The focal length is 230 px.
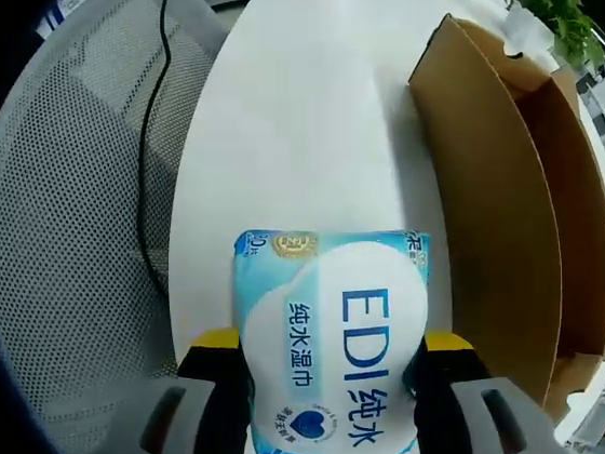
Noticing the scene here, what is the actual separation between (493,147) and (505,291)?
0.077 meters

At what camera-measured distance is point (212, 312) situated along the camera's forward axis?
0.428ft

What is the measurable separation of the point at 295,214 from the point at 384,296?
82 millimetres

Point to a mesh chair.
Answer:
(59, 201)

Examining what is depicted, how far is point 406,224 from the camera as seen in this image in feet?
0.459

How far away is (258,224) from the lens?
141mm

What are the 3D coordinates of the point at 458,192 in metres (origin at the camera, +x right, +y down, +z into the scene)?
(0.102, -0.023, 0.123)

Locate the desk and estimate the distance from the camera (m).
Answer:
(298, 125), 0.155 m

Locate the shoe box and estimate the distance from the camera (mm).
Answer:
[513, 191], 74 mm

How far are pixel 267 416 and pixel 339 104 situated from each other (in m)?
0.198

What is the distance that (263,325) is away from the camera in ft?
0.241

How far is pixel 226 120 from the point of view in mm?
157

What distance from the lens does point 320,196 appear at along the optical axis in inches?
5.67

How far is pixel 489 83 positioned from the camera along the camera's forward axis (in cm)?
7.2

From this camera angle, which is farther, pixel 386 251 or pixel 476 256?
pixel 476 256

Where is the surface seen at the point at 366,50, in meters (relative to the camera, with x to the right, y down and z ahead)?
(0.061, -0.183, 0.176)

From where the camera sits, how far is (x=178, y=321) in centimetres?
12.9

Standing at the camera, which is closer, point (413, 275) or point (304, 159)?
point (413, 275)

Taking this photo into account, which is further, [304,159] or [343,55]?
[343,55]

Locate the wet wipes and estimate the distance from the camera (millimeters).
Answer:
(335, 359), 68 millimeters

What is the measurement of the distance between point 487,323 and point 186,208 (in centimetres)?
20.6
